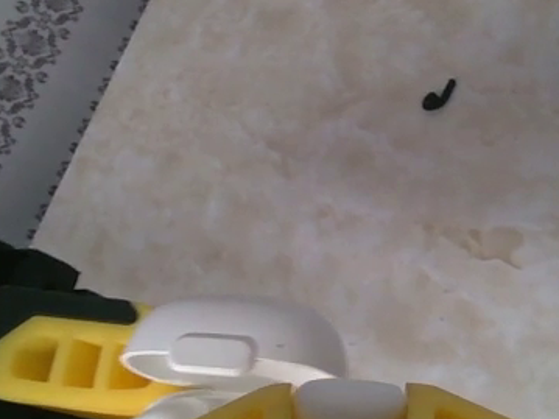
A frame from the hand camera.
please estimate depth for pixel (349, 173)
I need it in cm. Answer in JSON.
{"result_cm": 50.2}
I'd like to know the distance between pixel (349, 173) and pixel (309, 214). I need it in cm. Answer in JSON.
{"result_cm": 4.8}
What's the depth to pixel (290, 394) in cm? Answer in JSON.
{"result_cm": 8.8}
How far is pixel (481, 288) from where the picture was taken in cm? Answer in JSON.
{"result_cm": 40.8}
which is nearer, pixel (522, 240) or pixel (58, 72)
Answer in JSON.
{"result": "pixel (522, 240)"}
